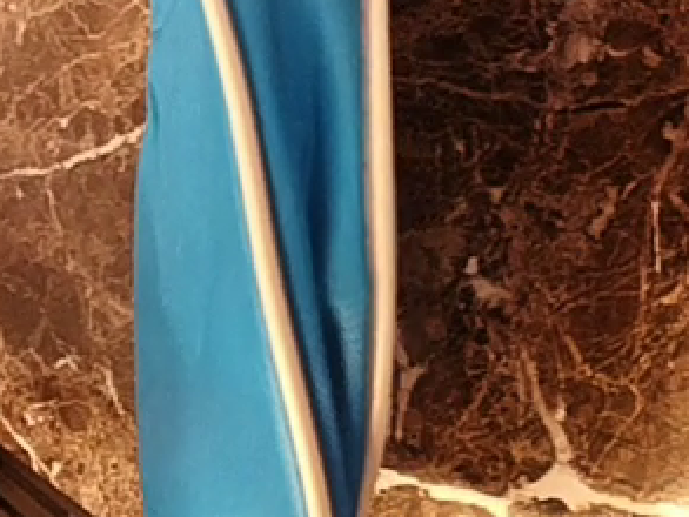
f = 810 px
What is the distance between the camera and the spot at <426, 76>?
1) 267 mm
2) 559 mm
1) 267 mm
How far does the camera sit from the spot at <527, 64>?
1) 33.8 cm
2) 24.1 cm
2) 24.1 cm
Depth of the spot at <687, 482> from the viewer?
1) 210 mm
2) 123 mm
1) 210 mm
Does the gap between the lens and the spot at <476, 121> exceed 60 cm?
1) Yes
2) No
2) No
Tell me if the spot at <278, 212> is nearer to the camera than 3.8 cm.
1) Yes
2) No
2) No
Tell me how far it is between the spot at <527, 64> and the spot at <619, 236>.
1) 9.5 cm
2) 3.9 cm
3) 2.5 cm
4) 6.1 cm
4) 6.1 cm
